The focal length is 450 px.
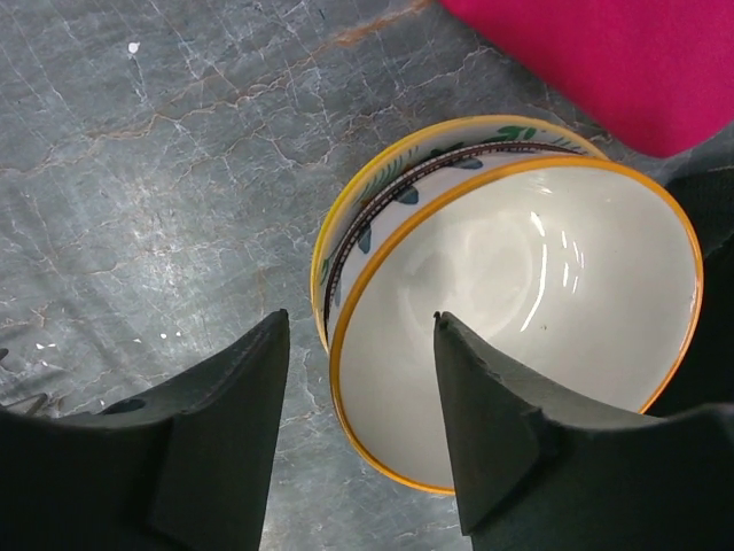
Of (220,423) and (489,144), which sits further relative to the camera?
(489,144)

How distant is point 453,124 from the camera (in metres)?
0.142

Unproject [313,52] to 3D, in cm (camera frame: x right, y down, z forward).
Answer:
(-2.2, -9.3, 18.5)

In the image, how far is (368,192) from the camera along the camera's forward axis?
0.481 ft

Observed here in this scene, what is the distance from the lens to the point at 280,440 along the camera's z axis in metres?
0.264

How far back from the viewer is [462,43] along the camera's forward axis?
0.191m

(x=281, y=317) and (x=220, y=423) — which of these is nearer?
(x=220, y=423)

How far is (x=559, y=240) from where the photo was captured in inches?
6.48

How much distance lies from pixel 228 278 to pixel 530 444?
18.2cm

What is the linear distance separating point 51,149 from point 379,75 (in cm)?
14.3

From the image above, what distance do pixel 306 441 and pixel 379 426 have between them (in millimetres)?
126

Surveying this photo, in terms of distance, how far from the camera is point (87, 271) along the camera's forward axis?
0.211m

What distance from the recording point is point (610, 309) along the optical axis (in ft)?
0.547

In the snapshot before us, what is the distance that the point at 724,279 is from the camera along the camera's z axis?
218mm

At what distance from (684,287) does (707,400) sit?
0.323 feet

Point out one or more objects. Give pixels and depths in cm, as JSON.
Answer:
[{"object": "yellow-rimmed bowl", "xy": [539, 299], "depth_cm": 17.9}, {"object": "floral bowl", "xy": [379, 218], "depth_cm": 13.5}, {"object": "pink cloth", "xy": [596, 57], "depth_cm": 16.9}]

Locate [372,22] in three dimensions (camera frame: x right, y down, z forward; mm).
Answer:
(2, -105, 184)

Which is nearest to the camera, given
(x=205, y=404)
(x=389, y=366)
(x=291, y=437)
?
(x=205, y=404)
